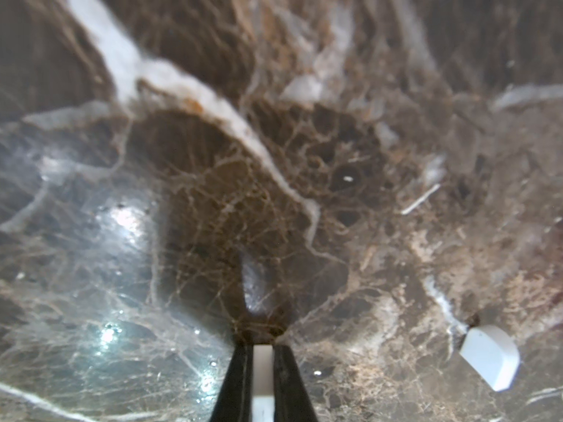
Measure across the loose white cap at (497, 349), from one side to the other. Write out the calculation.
Actual size ≈ 2.1 cm
Opposite edges: (475, 370), (511, 337)
Size in the image = √((511 - 475)² + (370 - 337)²) = 49 px
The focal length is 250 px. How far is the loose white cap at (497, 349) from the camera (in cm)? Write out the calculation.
Distance = focal length · actual size / size in the image = 250 · 2.1 / 49 = 10.7 cm
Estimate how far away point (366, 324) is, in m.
0.10
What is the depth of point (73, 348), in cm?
8.2
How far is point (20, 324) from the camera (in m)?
0.07
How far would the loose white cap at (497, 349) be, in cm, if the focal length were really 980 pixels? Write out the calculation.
Distance = focal length · actual size / size in the image = 980 · 2.1 / 49 = 42.0 cm
